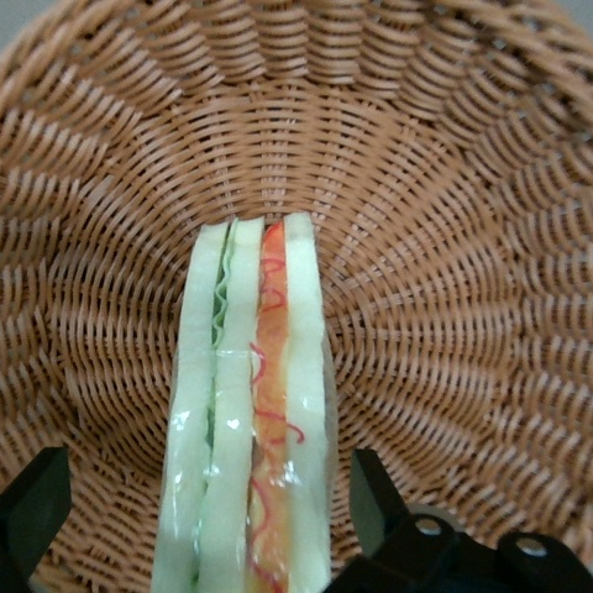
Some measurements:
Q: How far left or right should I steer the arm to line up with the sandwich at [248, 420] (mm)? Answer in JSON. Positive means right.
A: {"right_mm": 12}
